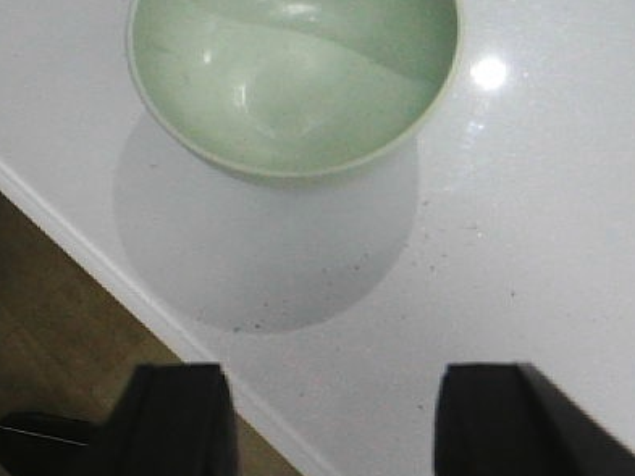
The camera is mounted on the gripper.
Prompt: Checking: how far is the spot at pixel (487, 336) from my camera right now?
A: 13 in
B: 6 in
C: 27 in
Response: A

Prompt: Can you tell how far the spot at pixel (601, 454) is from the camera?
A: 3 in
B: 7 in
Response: A

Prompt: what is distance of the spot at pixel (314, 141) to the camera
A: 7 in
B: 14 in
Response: B

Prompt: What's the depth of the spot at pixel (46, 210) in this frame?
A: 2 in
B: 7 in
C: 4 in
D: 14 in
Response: D

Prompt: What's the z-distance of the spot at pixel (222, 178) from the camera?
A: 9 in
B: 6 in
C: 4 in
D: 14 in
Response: D

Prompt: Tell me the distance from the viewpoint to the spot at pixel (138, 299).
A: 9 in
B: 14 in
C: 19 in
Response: B

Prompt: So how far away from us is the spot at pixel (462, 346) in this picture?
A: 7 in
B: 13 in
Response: B

